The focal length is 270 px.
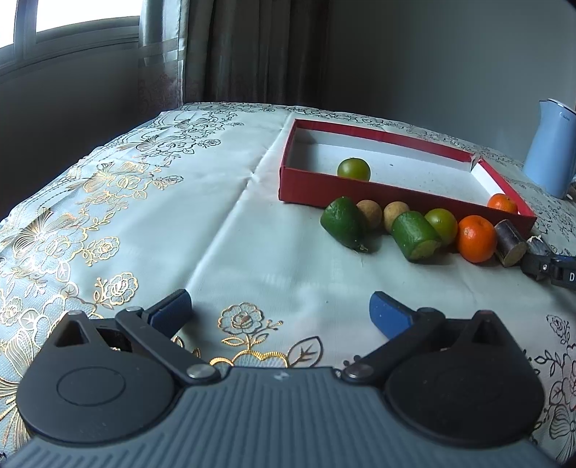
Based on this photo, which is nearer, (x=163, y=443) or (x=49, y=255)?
(x=163, y=443)

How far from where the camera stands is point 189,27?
1.695 ft

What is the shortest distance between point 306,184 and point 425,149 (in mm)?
258

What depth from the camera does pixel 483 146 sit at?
60.1cm

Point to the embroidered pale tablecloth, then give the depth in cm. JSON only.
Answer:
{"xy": [143, 216], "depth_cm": 21.3}

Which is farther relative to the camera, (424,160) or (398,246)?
(424,160)

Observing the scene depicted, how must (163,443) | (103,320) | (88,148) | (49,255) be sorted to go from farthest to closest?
(88,148)
(49,255)
(103,320)
(163,443)

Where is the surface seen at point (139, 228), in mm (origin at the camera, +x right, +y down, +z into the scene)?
(-122, -4, 199)

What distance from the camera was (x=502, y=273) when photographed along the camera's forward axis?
0.191 m

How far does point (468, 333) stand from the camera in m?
0.071

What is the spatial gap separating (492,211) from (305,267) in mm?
203

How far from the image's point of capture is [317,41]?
41.61 inches

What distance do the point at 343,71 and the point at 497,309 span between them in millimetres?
1288

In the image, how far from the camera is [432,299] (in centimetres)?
16.5

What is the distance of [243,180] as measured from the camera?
0.276 meters

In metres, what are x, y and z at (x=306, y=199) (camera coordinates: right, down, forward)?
(0.016, -0.031, 0.241)

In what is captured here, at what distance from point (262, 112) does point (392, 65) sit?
87.6 centimetres

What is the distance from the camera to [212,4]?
519 mm
